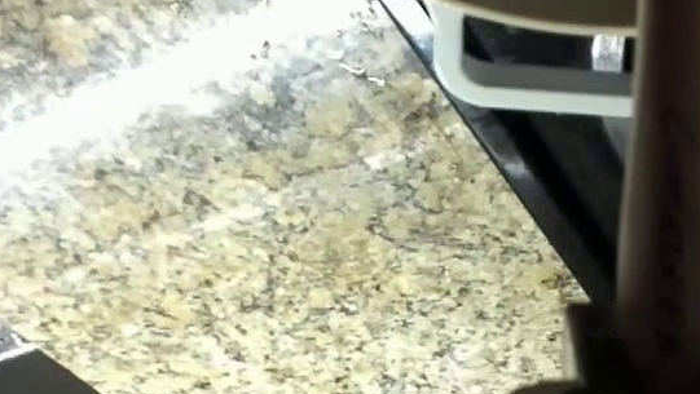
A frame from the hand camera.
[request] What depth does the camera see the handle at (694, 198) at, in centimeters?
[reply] 14 cm
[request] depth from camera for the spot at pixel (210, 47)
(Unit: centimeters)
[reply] 48 cm
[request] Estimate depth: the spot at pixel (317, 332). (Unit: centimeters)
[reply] 63 cm
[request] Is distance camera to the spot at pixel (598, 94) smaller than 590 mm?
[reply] yes
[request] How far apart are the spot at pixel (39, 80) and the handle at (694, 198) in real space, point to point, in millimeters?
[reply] 434 mm
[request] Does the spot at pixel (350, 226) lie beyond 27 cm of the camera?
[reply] yes
